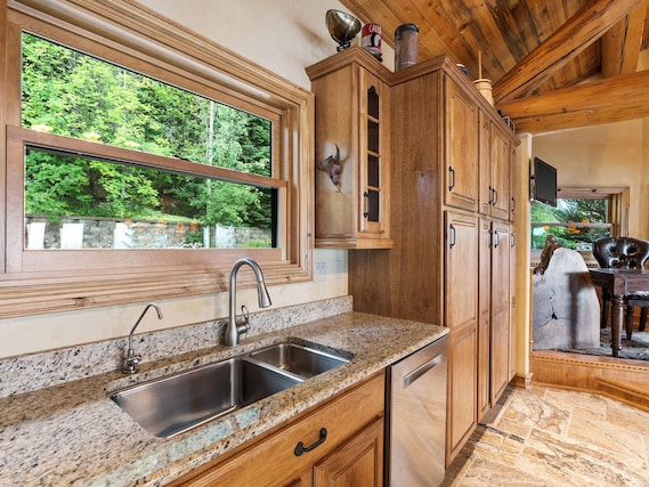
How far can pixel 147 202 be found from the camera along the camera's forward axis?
4.17ft

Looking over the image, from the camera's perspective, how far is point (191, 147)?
141 cm

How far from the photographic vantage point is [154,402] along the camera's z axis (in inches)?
42.6

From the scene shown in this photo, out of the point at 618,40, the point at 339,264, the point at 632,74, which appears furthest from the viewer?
the point at 618,40

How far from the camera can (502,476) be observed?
1927 millimetres

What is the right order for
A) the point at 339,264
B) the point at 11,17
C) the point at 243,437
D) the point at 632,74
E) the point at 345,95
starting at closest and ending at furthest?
the point at 243,437 → the point at 11,17 → the point at 345,95 → the point at 339,264 → the point at 632,74

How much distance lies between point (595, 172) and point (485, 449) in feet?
15.4

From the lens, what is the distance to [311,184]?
1.75m

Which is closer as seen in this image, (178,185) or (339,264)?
(178,185)

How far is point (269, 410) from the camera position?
34.0 inches

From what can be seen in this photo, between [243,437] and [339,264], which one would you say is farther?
[339,264]

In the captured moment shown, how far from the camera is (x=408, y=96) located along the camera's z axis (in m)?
1.78

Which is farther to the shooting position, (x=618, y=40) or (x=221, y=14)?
(x=618, y=40)

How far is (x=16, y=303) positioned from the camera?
91cm

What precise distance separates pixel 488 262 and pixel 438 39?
5.61ft

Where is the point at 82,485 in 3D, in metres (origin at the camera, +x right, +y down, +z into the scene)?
(-0.42, 0.42, 0.58)

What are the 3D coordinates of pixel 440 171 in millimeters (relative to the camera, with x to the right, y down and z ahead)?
(569, -352, 1667)

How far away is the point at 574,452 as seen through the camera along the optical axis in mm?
2136

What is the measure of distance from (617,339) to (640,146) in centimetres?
340

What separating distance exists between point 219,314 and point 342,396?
63 cm

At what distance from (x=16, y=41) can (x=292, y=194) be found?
1112mm

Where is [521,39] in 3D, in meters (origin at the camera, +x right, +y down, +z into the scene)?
(1.82, -1.88, 3.15)

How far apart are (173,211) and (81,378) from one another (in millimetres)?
648
